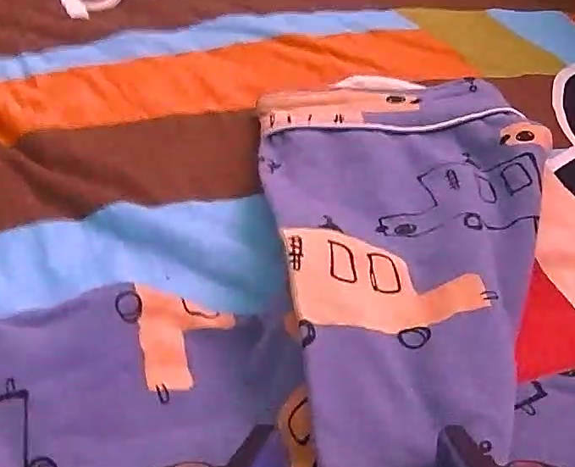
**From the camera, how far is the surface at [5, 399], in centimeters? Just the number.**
17.0

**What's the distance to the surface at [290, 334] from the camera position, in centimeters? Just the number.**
19.6

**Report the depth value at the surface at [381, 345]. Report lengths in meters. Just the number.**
0.181

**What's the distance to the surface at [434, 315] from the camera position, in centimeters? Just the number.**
19.3

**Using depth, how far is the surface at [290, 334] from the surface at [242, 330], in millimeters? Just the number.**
18

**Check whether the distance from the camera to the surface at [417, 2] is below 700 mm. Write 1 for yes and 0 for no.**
1

